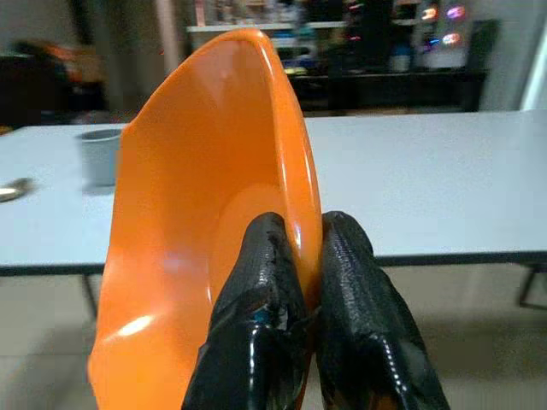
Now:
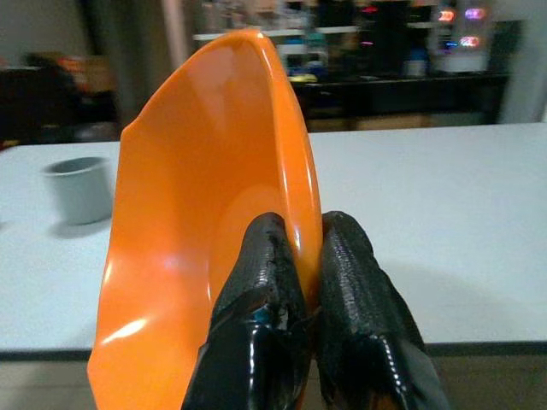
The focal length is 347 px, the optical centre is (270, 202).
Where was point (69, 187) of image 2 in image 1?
[96, 153]
